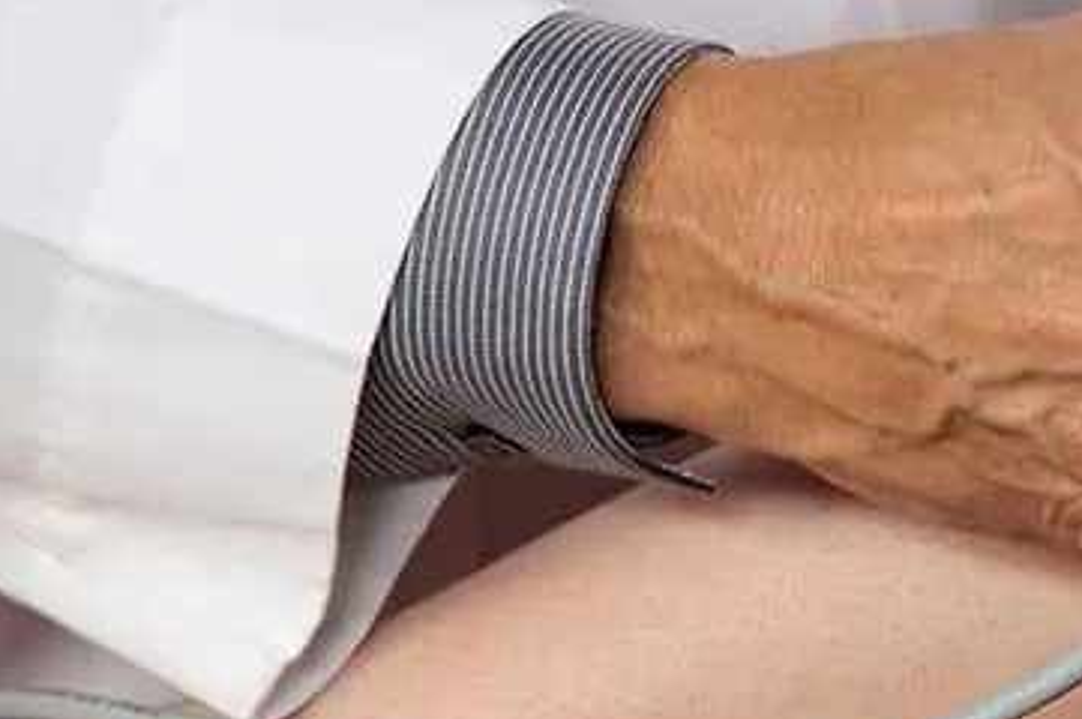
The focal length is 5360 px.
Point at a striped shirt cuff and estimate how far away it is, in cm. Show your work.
Pixel: (517, 274)
Edges: (457, 471), (588, 22)
Apparent size = √((588 − 457)² + (471 − 22)²) = 468 px
Actual size ≈ 7.5 cm
Depth = focal length × actual size ÷ apparent size = 5360 × 7.5 ÷ 468 = 85.9 cm
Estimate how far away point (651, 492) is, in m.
0.90
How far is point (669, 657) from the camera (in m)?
0.87
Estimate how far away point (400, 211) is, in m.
0.85
